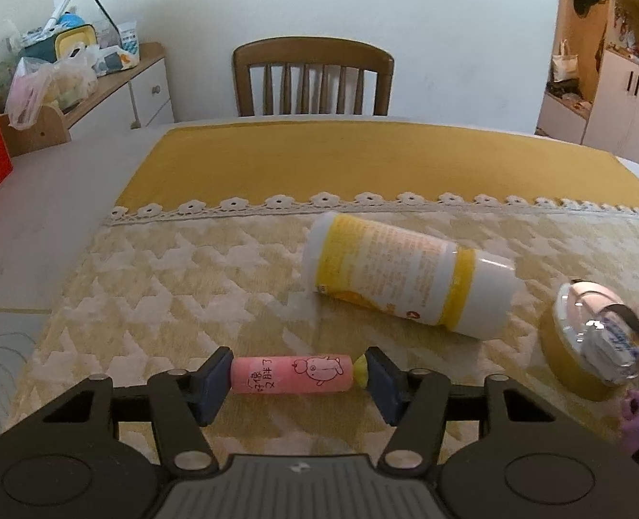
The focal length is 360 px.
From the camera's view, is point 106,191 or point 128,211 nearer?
point 128,211

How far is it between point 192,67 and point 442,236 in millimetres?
959

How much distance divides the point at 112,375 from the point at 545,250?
0.987ft

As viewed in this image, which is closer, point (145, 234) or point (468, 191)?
point (145, 234)

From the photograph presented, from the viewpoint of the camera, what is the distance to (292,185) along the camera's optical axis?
11.37 inches

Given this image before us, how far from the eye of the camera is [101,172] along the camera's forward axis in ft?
1.05

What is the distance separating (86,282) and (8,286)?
0.09 meters

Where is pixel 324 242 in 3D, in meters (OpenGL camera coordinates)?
(0.002, 0.008, -0.175)

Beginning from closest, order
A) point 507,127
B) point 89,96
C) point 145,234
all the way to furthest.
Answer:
point 145,234
point 89,96
point 507,127

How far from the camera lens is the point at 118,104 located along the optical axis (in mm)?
580

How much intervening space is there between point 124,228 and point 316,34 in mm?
895

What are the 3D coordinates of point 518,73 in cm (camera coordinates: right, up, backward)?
(69.2, 64.1, -97.6)

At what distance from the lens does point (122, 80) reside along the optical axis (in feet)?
1.94

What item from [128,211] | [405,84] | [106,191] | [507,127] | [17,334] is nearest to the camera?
[17,334]

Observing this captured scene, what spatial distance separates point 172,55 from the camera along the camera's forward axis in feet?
2.81

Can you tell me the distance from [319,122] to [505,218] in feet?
0.77

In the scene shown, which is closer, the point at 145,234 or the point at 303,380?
the point at 303,380

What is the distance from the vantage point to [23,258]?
0.22 metres

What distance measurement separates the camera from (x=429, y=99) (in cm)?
104.0

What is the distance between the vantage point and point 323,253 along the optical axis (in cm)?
17.5

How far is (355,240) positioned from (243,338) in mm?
75

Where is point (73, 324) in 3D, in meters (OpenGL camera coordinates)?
(-0.147, -0.038, -0.176)

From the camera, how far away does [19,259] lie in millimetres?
223
